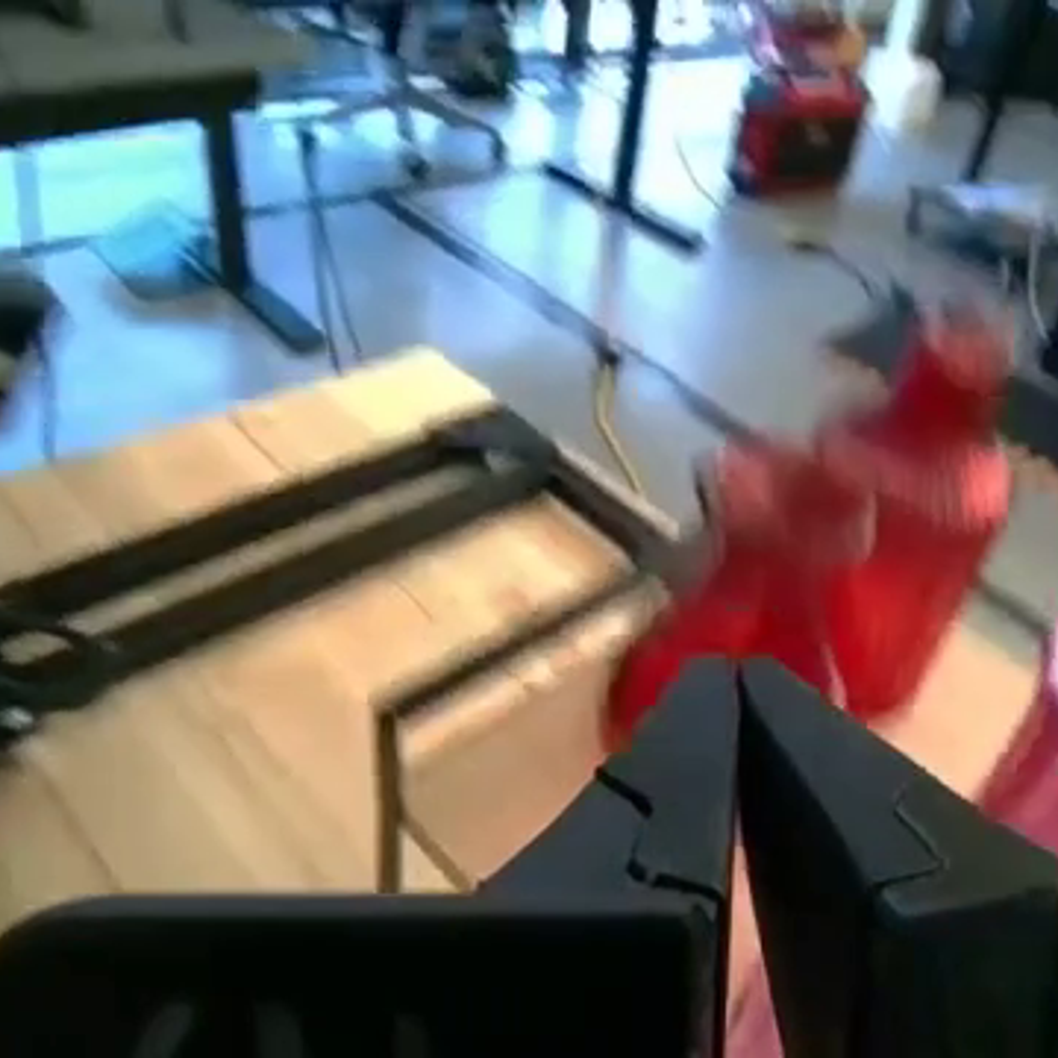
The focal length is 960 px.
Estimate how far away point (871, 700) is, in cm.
27.8
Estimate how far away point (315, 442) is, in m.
0.608
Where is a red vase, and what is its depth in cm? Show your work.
Location: (792, 518)
Edges: (681, 588), (829, 658)
Size in pixels = sqrt((829 - 681)^2 + (658 - 588)^2) = 164 px
Actual size: about 4.1 cm
Distance from the camera = focal length * actual size / size in pixels = 960 * 4.1 / 164 = 24.0 cm
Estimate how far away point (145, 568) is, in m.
0.488
